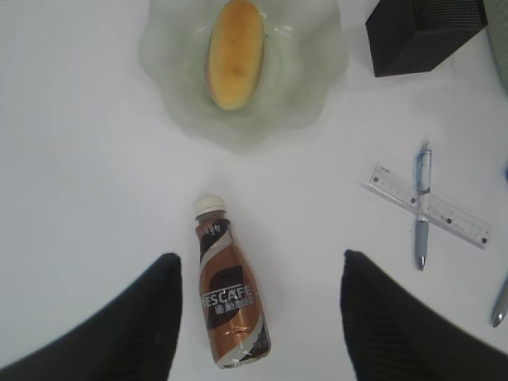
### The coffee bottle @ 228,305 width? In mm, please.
Approx. 55 millimeters

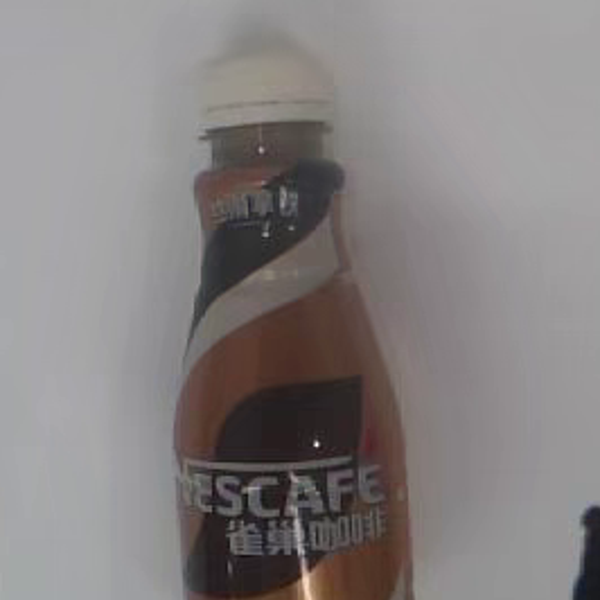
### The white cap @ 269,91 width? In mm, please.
Approx. 18 millimeters

